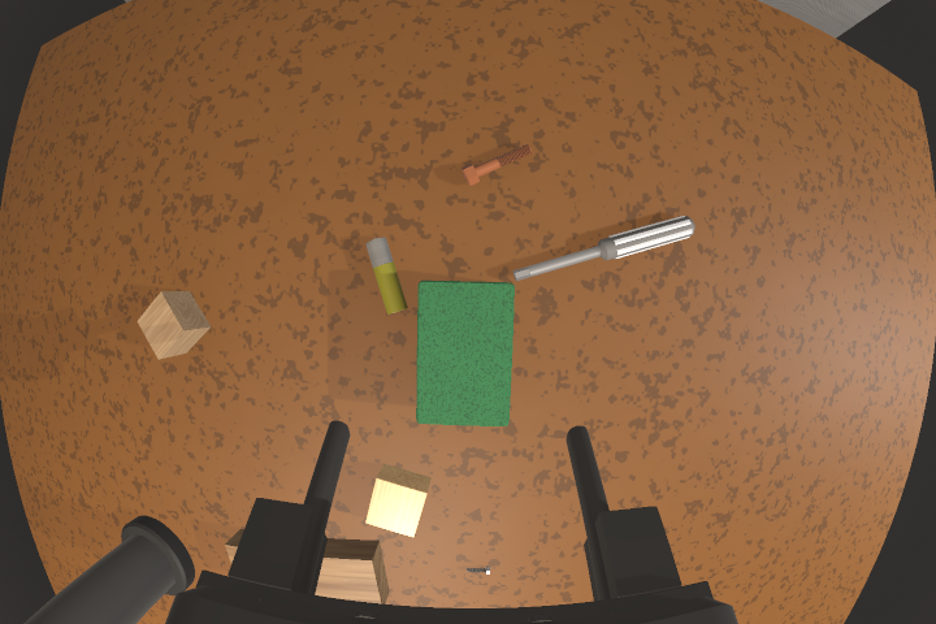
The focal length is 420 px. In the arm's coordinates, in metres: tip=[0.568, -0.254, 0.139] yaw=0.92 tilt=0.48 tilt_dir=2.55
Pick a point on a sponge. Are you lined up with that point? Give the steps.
Sponge: pixel (464, 352)
Where the gripper would land: (465, 370)
Offset right in the image ≈ -0.001 m
Offset up in the image ≈ 0.011 m
Image right, in the arm's axes = (cos(yaw), sin(yaw)) = (cos(0.92), sin(0.92)) = (0.606, 0.796)
Image up, in the arm's axes = (-sin(yaw), cos(yaw)) = (-0.796, 0.606)
Move = offset right * image right + offset up * image up = -0.001 * (0.606, 0.796) + 0.011 * (-0.796, 0.606) = (-0.009, 0.006) m
New position = tip + move = (0.568, -0.254) + (-0.009, 0.006) = (0.559, -0.248) m
Length of the move = sqrt((-0.009)^2 + 0.006^2) = 0.011 m
Lined up (within 0.02 m)? 0.011 < 0.02, so yes
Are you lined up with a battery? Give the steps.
Battery: pixel (386, 276)
Where the gripper would land: (465, 370)
Offset right in the image ≈ -0.052 m
Offset up in the image ≈ 0.056 m
Image right, in the arm's axes = (cos(yaw), sin(yaw)) = (cos(0.92), sin(0.92)) = (0.606, 0.796)
Image up, in the arm's axes = (-sin(yaw), cos(yaw)) = (-0.796, 0.606)
Move = offset right * image right + offset up * image up = -0.052 * (0.606, 0.796) + 0.056 * (-0.796, 0.606) = (-0.076, -0.007) m
New position = tip + move = (0.568, -0.254) + (-0.076, -0.007) = (0.492, -0.261) m
Length of the move = sqrt((-0.076)^2 + (-0.007)^2) = 0.076 m
Lined up (within 0.02 m)? 0.076 >= 0.02, so no
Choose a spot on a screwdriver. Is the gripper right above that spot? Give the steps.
Screwdriver: pixel (619, 246)
Where the gripper would land: (465, 370)
Offset right in the image ≈ 0.100 m
Offset up in the image ≈ 0.079 m
Image right, in the arm's axes = (cos(yaw), sin(yaw)) = (cos(0.92), sin(0.92)) = (0.606, 0.796)
Image up, in the arm's axes = (-sin(yaw), cos(yaw)) = (-0.796, 0.606)
Move = offset right * image right + offset up * image up = 0.100 * (0.606, 0.796) + 0.079 * (-0.796, 0.606) = (-0.002, 0.127) m
New position = tip + move = (0.568, -0.254) + (-0.002, 0.127) = (0.566, -0.127) m
Length of the move = sqrt((-0.002)^2 + 0.127^2) = 0.127 m
Lined up (within 0.02 m)? 0.127 >= 0.02, so no
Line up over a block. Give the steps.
Block: pixel (398, 499)
Where the gripper would land: (465, 370)
Offset right in the image ≈ -0.044 m
Offset up in the image ≈ -0.095 m
Image right, in the arm's axes = (cos(yaw), sin(yaw)) = (cos(0.92), sin(0.92)) = (0.606, 0.796)
Image up, in the arm's axes = (-sin(yaw), cos(yaw)) = (-0.796, 0.606)
Move = offset right * image right + offset up * image up = -0.044 * (0.606, 0.796) + (-0.095) * (-0.796, 0.606) = (0.049, -0.093) m
New position = tip + move = (0.568, -0.254) + (0.049, -0.093) = (0.617, -0.347) m
Length of the move = sqrt(0.049^2 + (-0.093)^2) = 0.105 m
Lined up to begin with (within 0.02 m)? 0.105 >= 0.02, so no
